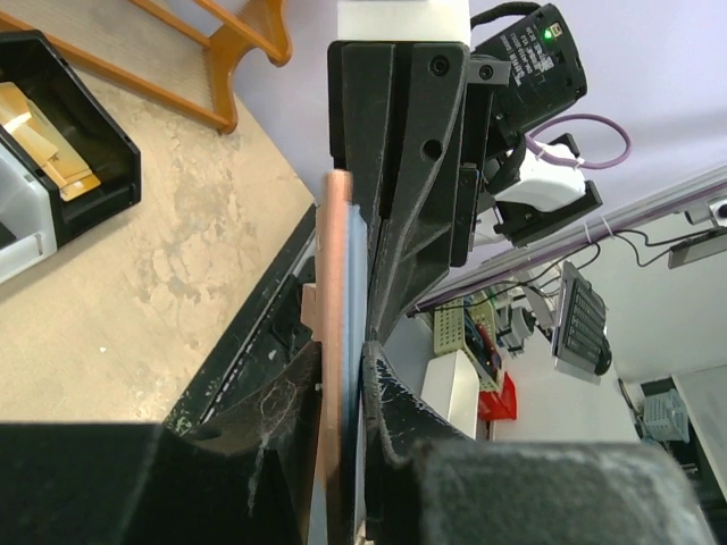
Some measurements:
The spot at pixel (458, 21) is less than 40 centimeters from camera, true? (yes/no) yes
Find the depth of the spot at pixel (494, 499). 3.0 centimeters
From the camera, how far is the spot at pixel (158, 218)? 56.1 centimeters
